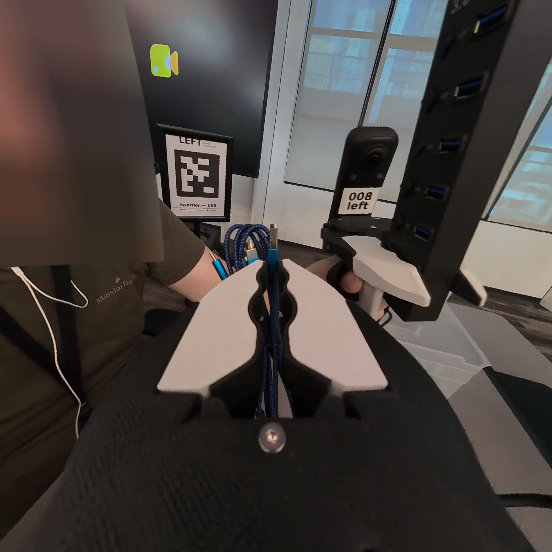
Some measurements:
Find the depth of point x=158, y=272. In inches, please. Just the number. 16.6
Find the distance between point x=449, y=272 and the camera. In inches, please. Just the number. 5.3
Tell me how far into the scene point x=513, y=387 sits, measured from the camera. In inches, please. Just the number. 17.2
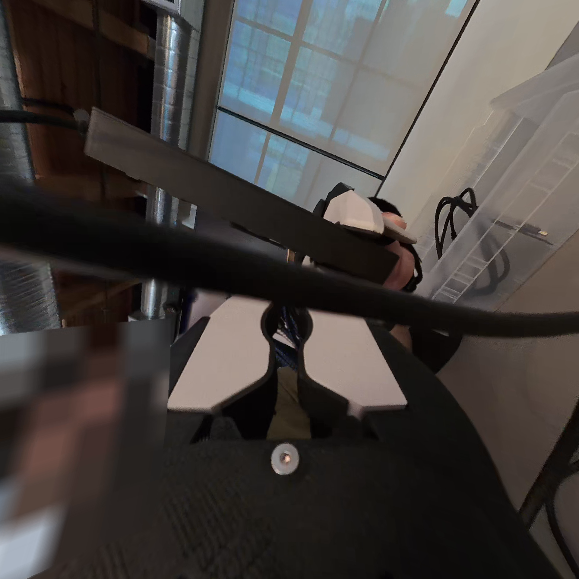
Find the depth of the hub at x=219, y=200. In inches, please. Just the number. 4.8
Find the distance between point x=562, y=526 and the camera. In inches, please. Just the number. 6.6
Tell me how far into the scene point x=80, y=17 sits, measured from the camera. In inches, please. Just the number. 64.8
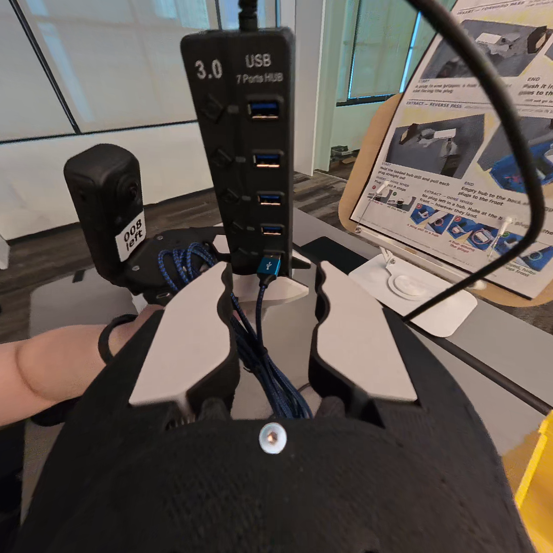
Find the depth of point x=447, y=342. In inches, please. Just the number. 16.2
Find the distance between the blue USB plug at x=268, y=266 and the camera. In inches, please. Just the number. 6.3
Tell me how far into the scene the hub at x=242, y=134 sits, measured from the camera. In inches, please. Just the number. 4.5
